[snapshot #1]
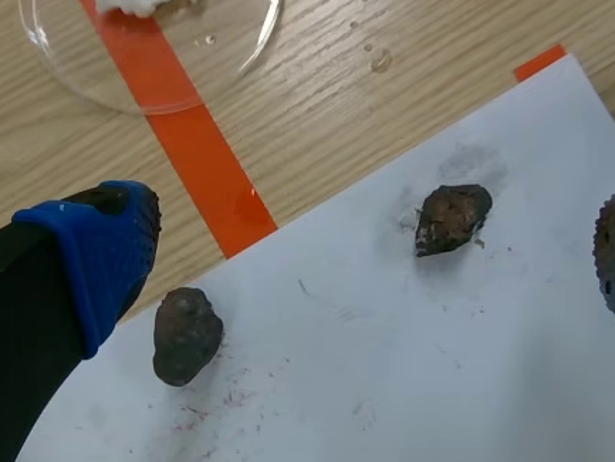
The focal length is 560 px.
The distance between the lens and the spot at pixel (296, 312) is 18.4 centimeters.
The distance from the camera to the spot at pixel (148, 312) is 18.6 centimeters.
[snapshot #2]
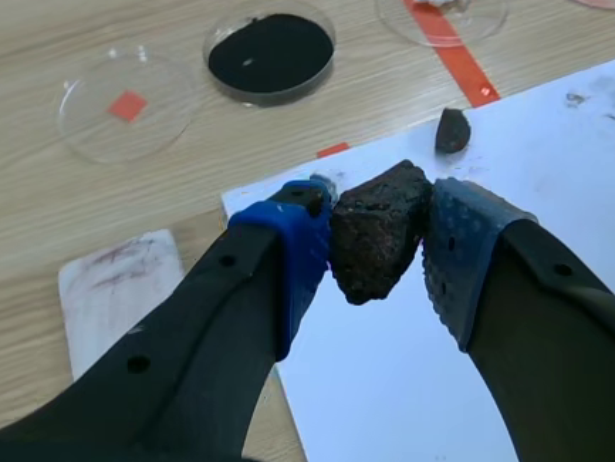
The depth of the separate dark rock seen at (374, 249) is 13.4 centimeters.
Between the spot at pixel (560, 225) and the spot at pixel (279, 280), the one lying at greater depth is the spot at pixel (560, 225).
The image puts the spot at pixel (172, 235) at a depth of 31.2 centimeters.
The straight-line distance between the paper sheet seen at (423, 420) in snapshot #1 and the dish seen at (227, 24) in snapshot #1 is 14.8 centimeters.
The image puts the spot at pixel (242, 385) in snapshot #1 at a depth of 18.4 centimeters.
